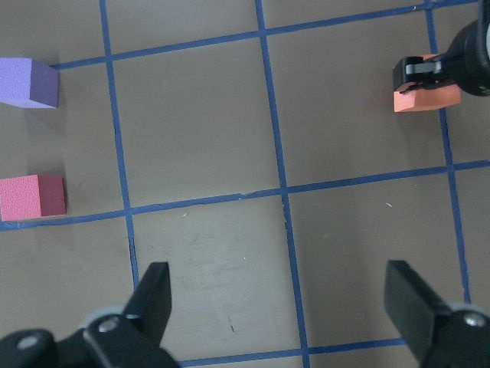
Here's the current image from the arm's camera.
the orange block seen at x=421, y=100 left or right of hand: right
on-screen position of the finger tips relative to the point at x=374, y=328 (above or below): above
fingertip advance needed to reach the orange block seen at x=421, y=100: 31.7 centimetres
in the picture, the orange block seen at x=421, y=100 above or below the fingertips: above
